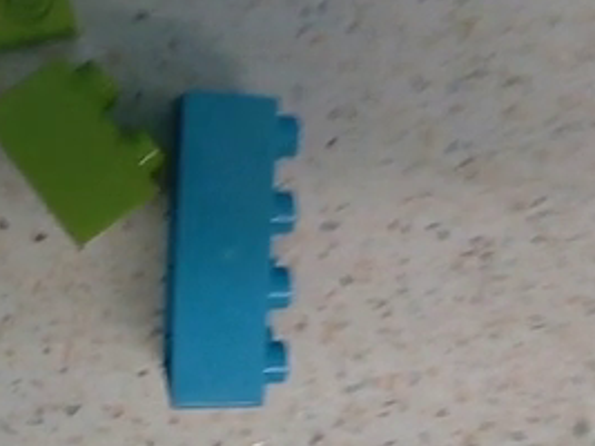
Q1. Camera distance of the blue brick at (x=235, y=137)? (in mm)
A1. The camera is 171 mm from the blue brick at (x=235, y=137).

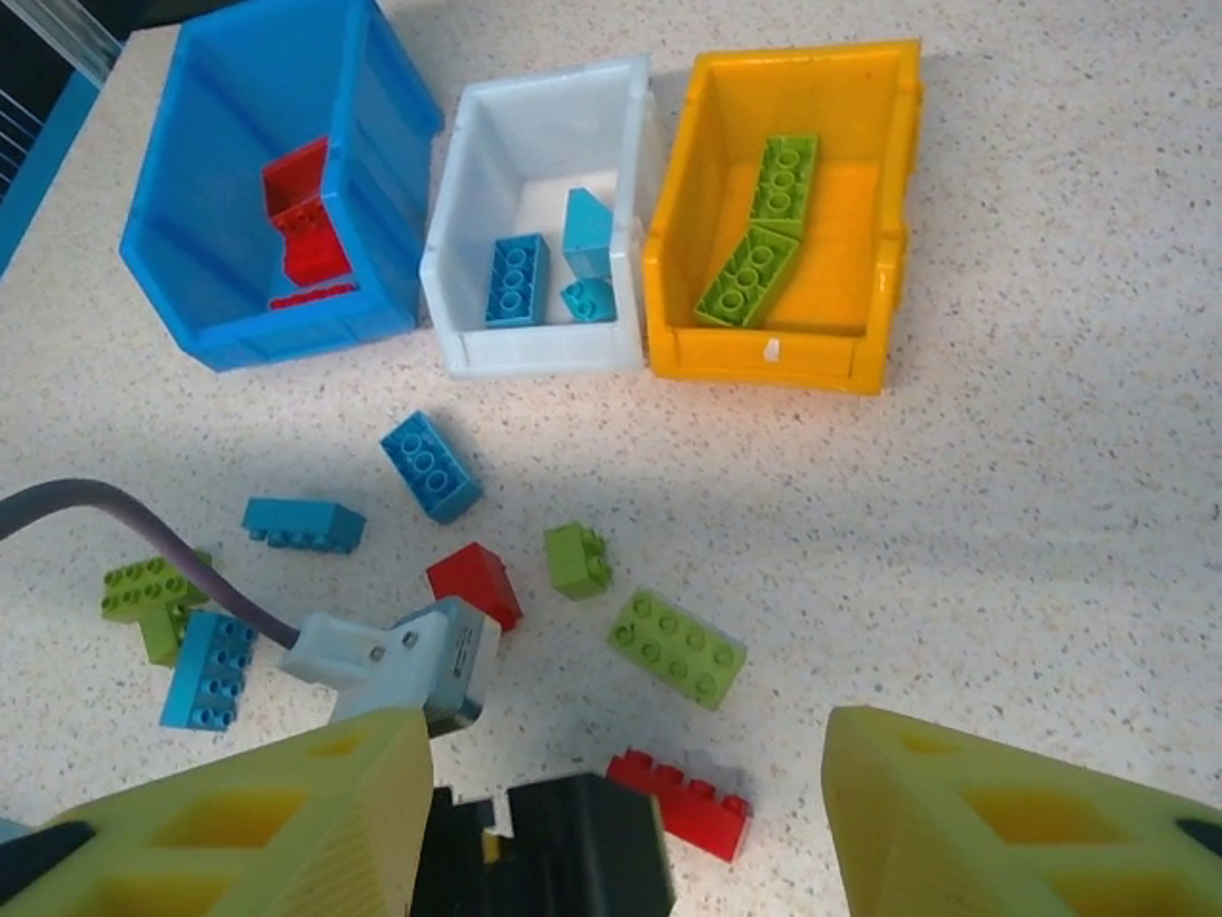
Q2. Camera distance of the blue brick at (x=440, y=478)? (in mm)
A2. The camera is 432 mm from the blue brick at (x=440, y=478).

